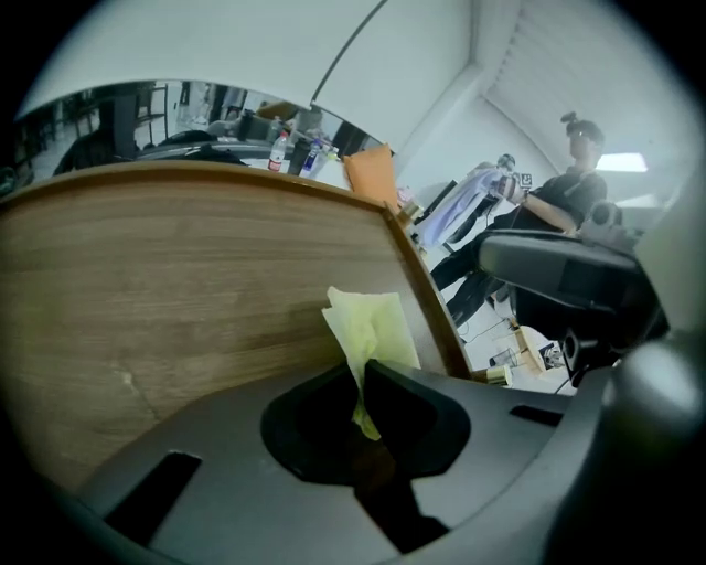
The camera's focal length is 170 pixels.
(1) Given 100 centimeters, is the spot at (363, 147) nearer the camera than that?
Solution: no
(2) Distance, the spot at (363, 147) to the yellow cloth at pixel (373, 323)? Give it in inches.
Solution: My estimate is 72 inches.
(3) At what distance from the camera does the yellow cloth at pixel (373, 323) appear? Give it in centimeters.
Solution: I'd estimate 12 centimeters.
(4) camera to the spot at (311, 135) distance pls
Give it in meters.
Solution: That's 1.60 meters.
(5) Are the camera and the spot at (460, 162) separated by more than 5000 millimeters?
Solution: no
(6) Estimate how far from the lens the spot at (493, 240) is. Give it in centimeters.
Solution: 8 centimeters.
